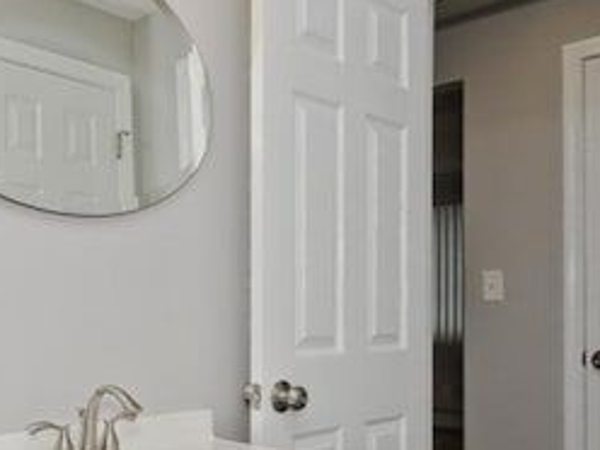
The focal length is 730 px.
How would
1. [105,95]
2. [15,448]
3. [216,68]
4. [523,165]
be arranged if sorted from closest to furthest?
[15,448], [105,95], [216,68], [523,165]

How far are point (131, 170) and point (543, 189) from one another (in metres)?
2.05

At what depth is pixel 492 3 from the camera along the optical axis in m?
3.29

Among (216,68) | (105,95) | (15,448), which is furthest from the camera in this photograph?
(216,68)

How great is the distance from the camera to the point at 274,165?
164cm

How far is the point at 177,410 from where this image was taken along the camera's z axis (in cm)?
157

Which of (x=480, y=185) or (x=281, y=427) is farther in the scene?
(x=480, y=185)

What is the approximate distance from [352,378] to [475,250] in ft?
5.14

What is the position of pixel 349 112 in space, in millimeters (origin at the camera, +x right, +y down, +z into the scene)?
(110, -270, 1915)

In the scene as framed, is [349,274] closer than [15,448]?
No

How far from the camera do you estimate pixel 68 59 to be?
146 centimetres

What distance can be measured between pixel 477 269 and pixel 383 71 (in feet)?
4.68

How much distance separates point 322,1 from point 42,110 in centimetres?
78

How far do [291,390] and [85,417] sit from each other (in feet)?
1.61

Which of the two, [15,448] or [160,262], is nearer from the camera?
[15,448]

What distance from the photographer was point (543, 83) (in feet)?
10.4

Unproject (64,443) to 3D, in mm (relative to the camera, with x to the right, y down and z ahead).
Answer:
(-426, 394, 1238)

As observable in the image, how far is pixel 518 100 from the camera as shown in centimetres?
323

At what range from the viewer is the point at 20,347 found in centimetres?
128

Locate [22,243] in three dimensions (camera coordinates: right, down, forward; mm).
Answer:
(-523, 32, 1322)

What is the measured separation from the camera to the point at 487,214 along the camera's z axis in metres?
3.26

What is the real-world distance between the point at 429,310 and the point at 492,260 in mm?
1063

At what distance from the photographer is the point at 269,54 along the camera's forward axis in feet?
5.45
